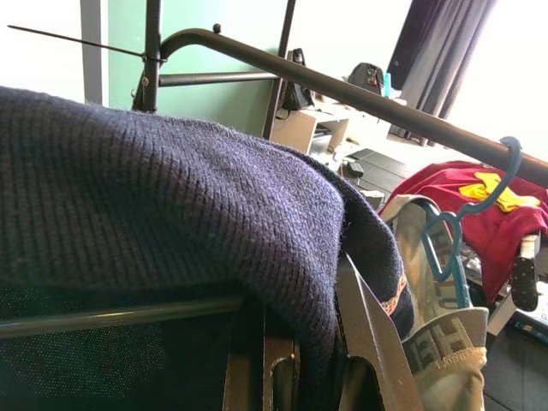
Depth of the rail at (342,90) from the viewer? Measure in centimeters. Around 38.8 cm.
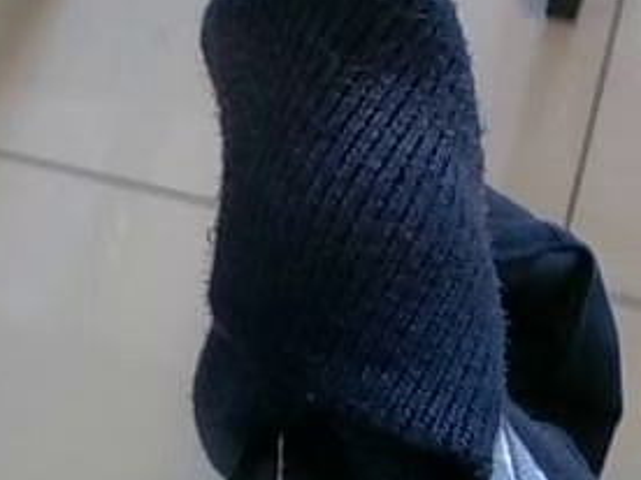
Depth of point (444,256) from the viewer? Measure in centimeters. Around 8.0 cm.
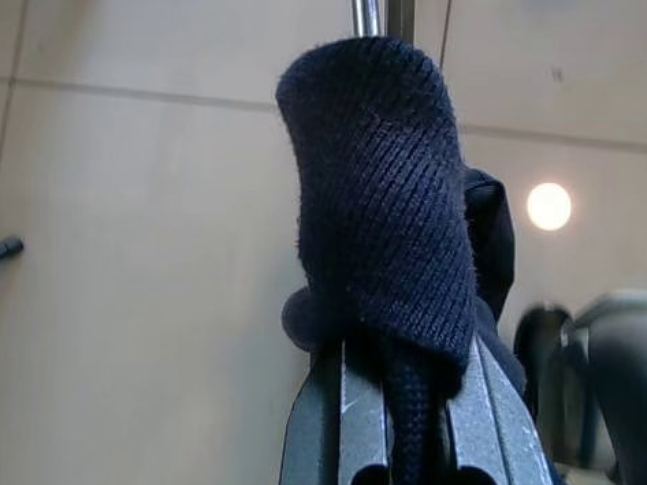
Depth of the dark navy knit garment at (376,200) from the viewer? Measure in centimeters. Around 7.7 cm.
